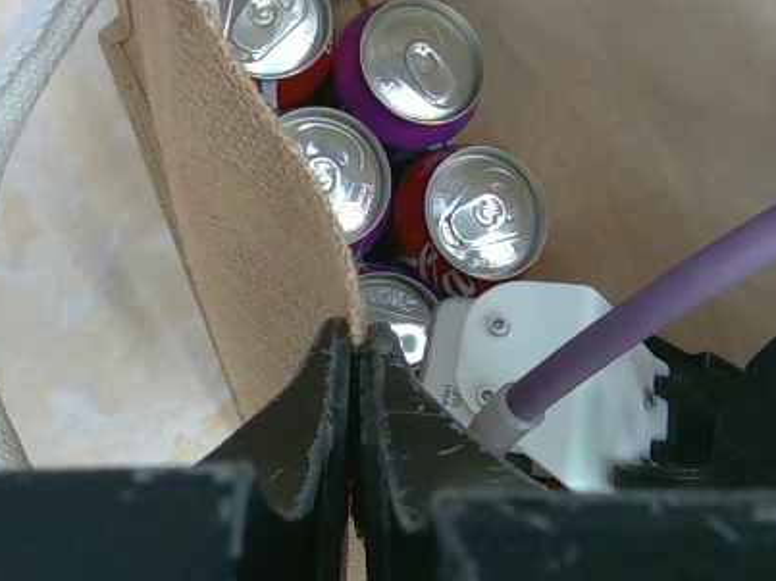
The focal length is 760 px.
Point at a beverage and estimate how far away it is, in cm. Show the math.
Position in the image: (407, 70)
Endpoints: (336, 65), (479, 81)
Size in the image = sqrt((479 - 336)**2 + (81 - 65)**2) = 144 px
Real size ~ 5.9 cm
Distance = focal length * real size / size in the image = 760 * 5.9 / 144 = 31.1 cm
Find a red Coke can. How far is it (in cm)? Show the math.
Position in the image: (470, 220)
Endpoints: (398, 234), (543, 205)
Size in the image = sqrt((543 - 398)**2 + (234 - 205)**2) = 148 px
Real size ~ 6.1 cm
Distance = focal length * real size / size in the image = 760 * 6.1 / 148 = 31.3 cm
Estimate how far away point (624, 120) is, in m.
0.272
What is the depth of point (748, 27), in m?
0.213
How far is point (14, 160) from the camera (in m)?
0.355
